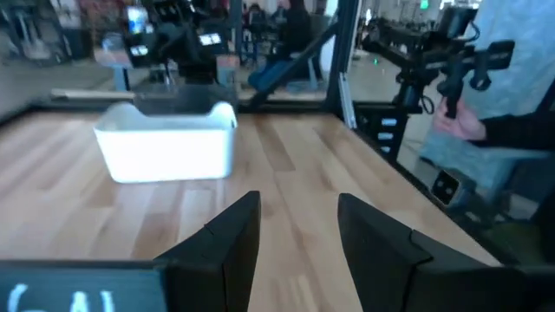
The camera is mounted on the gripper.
Left/right offset of the bin @ column 166, row 149 with respect to the end effector? I need it in cm. Tell me briefly.
=> That's 17.1cm left.
Tell me the along-axis distance from the gripper's tips to the bin @ column 166, row 149. I need it in cm. Tell me briefly.
=> 28.1cm forward.
